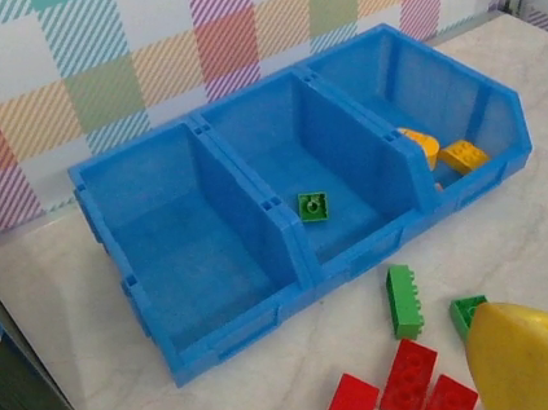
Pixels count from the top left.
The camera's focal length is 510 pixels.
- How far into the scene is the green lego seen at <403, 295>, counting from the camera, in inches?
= 19
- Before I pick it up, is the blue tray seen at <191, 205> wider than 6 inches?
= Yes
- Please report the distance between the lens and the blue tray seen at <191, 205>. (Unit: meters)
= 0.64
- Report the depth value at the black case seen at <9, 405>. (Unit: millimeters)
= 344
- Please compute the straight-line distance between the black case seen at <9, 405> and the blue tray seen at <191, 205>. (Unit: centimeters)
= 33
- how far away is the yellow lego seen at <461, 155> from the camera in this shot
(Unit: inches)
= 24
